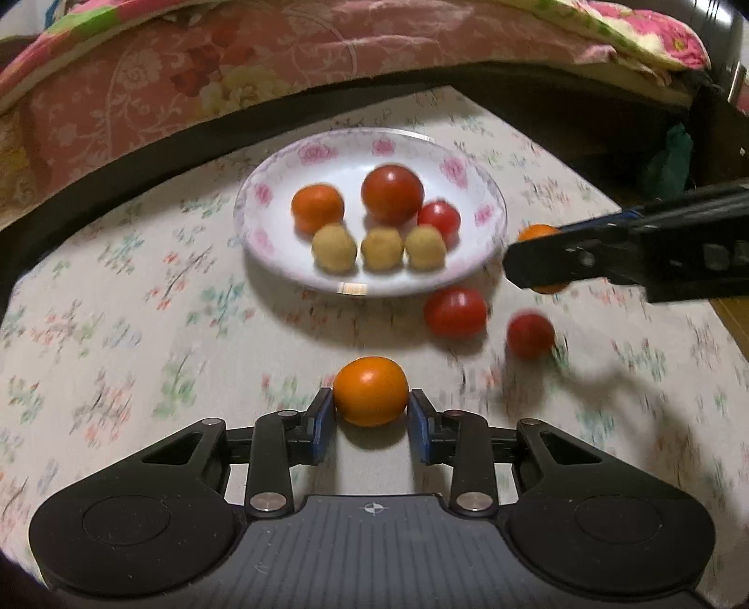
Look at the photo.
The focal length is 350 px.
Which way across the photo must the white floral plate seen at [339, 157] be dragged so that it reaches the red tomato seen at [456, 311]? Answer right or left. Right.
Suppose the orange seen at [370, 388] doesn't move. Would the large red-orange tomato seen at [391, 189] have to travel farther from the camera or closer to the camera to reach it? Closer.
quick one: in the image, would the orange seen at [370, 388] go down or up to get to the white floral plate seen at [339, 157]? Up.
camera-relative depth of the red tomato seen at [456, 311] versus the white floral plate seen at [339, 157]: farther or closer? Closer.
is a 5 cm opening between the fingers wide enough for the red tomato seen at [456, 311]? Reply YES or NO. YES.
